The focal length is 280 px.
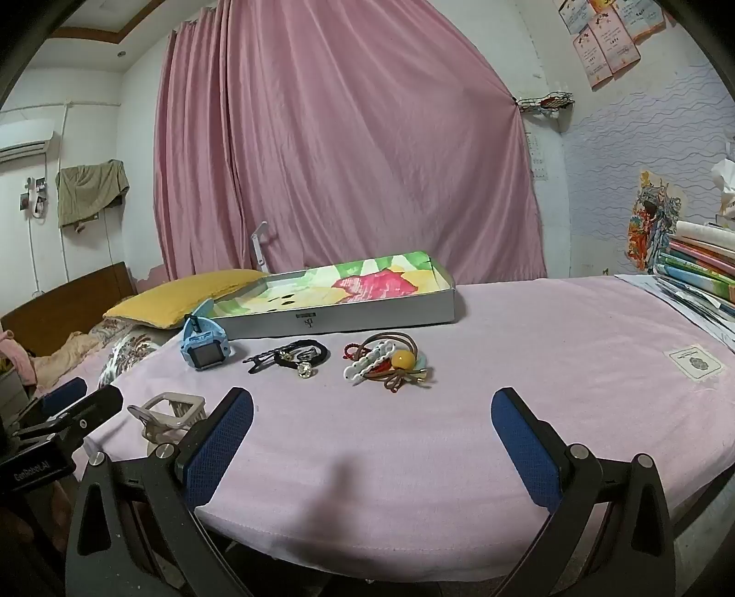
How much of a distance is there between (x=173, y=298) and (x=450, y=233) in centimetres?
122.3

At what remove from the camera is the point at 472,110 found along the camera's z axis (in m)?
1.072

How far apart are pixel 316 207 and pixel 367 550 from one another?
152.3 centimetres

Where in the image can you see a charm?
(294, 356)

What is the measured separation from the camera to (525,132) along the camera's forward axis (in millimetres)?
1089

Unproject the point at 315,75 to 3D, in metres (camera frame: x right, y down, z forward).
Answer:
(-0.292, -1.277, 1.123)

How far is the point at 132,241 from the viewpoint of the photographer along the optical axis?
6.054 ft

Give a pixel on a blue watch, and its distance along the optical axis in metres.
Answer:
(200,347), 0.254 metres

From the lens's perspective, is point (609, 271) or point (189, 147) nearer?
point (609, 271)

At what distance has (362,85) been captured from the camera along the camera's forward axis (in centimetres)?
111.2

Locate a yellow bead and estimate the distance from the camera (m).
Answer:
(403, 360), 0.208 m

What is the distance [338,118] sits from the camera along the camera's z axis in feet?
3.947

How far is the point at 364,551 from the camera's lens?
0.295ft

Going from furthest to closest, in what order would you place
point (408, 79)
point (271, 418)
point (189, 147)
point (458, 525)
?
point (189, 147), point (408, 79), point (271, 418), point (458, 525)

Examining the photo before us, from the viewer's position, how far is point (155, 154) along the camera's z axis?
138.4cm

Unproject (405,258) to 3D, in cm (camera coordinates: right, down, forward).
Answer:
(6.8, -9.5, 51.9)

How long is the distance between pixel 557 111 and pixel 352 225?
52.48 inches

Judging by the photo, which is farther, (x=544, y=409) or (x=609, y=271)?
(x=609, y=271)

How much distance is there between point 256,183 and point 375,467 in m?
1.699

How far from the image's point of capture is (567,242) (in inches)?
48.64
